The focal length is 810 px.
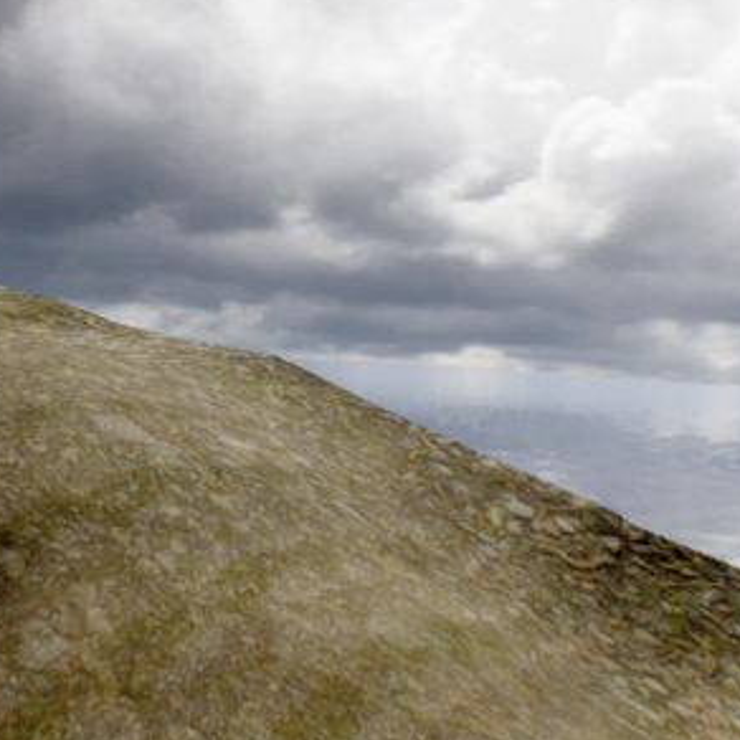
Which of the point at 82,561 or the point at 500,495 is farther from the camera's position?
the point at 500,495

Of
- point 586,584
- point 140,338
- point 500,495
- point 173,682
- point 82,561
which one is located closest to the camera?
point 173,682

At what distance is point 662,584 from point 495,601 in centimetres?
875

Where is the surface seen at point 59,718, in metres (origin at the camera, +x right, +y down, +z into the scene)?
(-4.42, 4.82, 11.67)

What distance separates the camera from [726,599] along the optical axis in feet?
105

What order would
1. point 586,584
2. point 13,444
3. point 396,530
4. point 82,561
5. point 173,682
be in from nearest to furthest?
point 173,682, point 82,561, point 13,444, point 396,530, point 586,584

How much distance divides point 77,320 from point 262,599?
30.5 metres

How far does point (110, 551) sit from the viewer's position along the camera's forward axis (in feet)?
50.2

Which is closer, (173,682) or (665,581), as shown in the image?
(173,682)

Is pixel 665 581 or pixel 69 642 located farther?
pixel 665 581

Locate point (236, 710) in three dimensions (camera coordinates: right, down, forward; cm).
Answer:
(-208, 487, 1268)

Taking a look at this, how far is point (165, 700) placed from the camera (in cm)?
1246

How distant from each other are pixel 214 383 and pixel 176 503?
1475cm

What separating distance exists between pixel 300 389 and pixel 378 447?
4.92m

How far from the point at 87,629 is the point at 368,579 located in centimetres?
767

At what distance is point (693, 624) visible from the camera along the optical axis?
1203 inches

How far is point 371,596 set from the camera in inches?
711

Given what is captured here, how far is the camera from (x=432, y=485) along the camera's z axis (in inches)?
1282

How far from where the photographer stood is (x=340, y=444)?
3232 cm

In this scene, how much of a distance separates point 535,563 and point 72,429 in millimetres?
17896

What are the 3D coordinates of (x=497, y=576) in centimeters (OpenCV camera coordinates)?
(353, 611, 2783)

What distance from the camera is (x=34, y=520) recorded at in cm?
1511

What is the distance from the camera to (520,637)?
23.4 m
